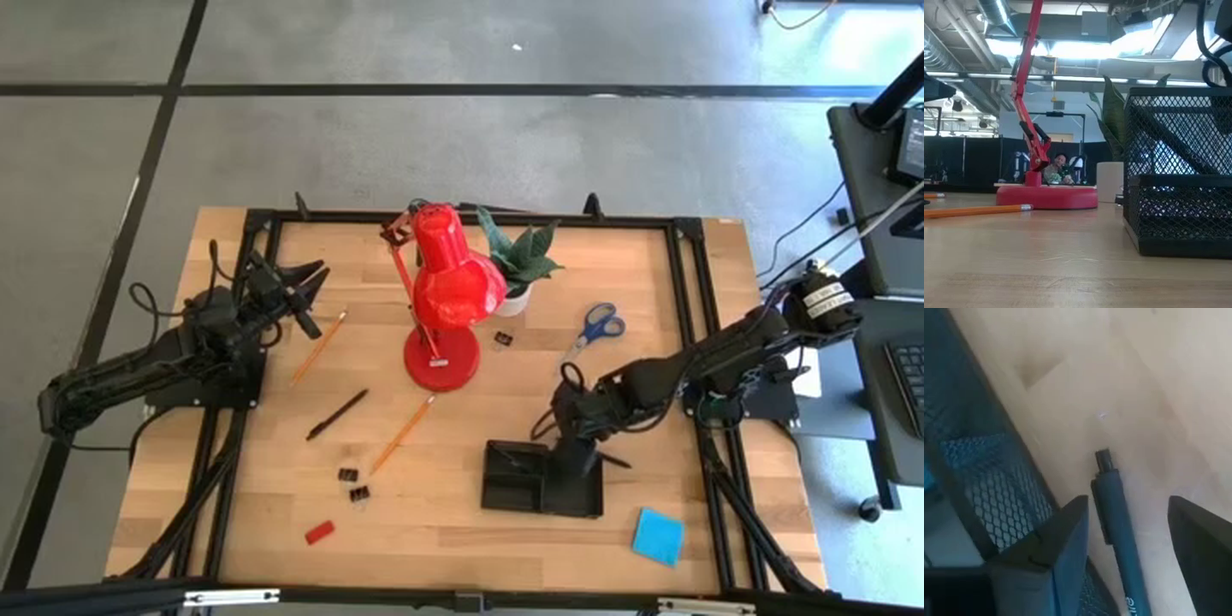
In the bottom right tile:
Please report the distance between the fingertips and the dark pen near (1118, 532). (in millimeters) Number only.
14
